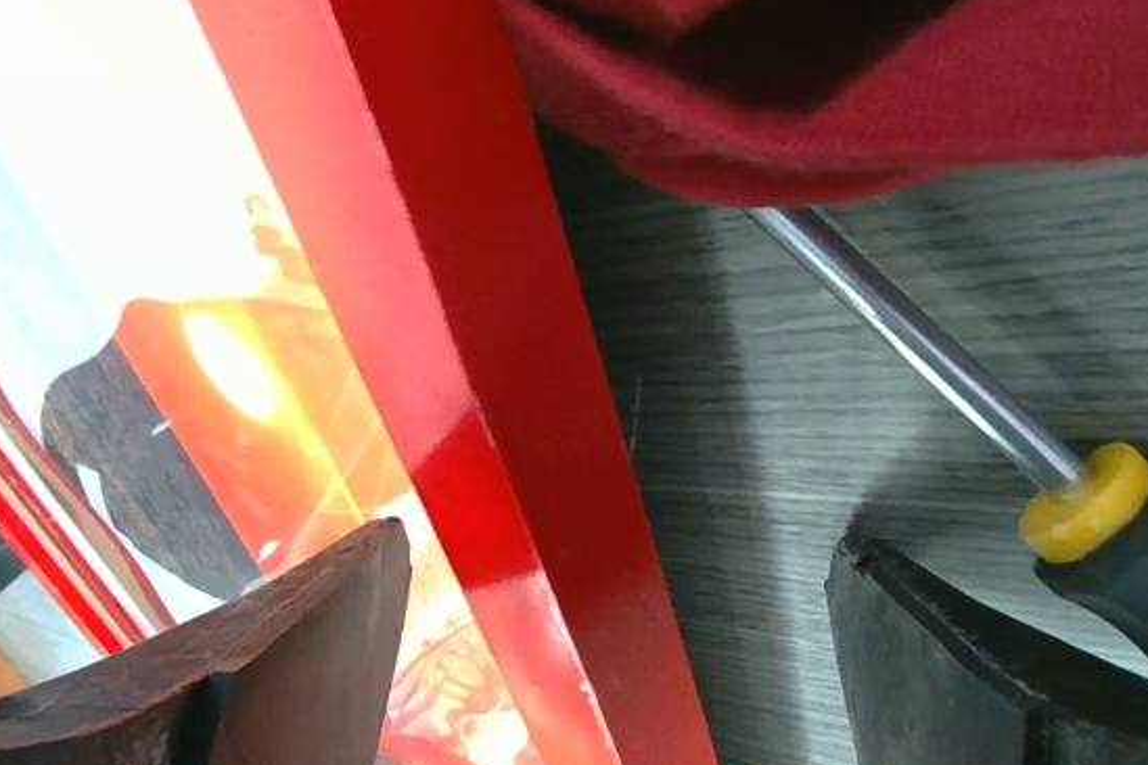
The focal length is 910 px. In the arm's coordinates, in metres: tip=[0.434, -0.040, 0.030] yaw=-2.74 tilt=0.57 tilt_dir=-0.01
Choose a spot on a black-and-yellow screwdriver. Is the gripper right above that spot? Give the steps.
Black-and-yellow screwdriver: pixel (1140, 561)
Spot straight below the gripper: (615, 547)
Offset right in the image: about 0.071 m
Offset up in the image: about 0.033 m
Image right, in the arm's axes = (cos(yaw), sin(yaw)) = (cos(-2.74), sin(-2.74)) = (-0.920, -0.391)
Image up, in the arm's axes = (-sin(yaw), cos(yaw)) = (0.391, -0.920)
Move = offset right * image right + offset up * image up = 0.071 * (-0.920, -0.391) + 0.033 * (0.391, -0.920) = (-0.052, -0.058) m
Target = tip + move = (0.434, -0.040) + (-0.052, -0.058) = (0.382, -0.098) m
Distance to move = sqrt((-0.052)^2 + (-0.058)^2) = 0.078 m
Lined up (within 0.02 m)? 0.078 >= 0.02, so no
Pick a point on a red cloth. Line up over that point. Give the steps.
Red cloth: pixel (789, 61)
Spot straight below the gripper: (615, 547)
Offset right in the image: about 0.022 m
Offset up in the image: about 0.080 m
Image right, in the arm's axes = (cos(yaw), sin(yaw)) = (cos(-2.74), sin(-2.74)) = (-0.920, -0.391)
Image up, in the arm's axes = (-sin(yaw), cos(yaw)) = (0.391, -0.920)
Move = offset right * image right + offset up * image up = 0.022 * (-0.920, -0.391) + 0.080 * (0.391, -0.920) = (0.011, -0.082) m
Target = tip + move = (0.434, -0.040) + (0.011, -0.082) = (0.445, -0.122) m
Distance to move = sqrt(0.011^2 + (-0.082)^2) = 0.083 m
Lined up before moving (within 0.02 m)? 0.083 >= 0.02, so no
